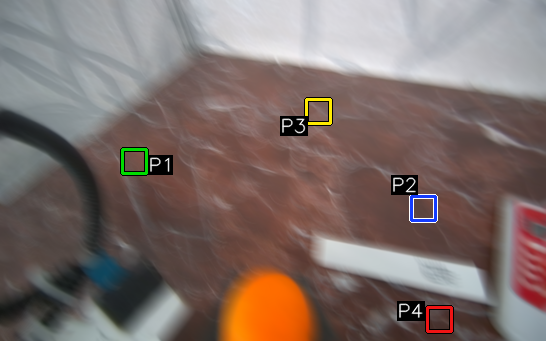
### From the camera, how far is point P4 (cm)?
Estimated at 17 cm.

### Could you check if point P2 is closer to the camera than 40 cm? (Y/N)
Y

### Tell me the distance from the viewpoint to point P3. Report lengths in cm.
It's 35 cm away.

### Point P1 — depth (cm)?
Looks like 35 cm.

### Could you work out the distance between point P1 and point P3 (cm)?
They're about 35 cm apart.

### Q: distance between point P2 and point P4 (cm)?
11 cm or so.

